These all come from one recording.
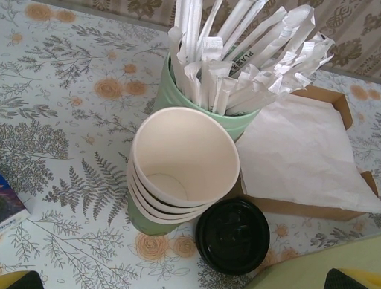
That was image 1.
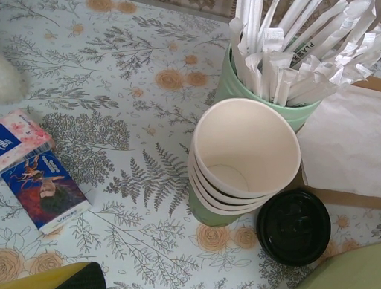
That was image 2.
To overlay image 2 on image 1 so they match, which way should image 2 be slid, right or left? left
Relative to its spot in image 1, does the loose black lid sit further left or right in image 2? right
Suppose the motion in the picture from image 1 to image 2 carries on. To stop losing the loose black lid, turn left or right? right
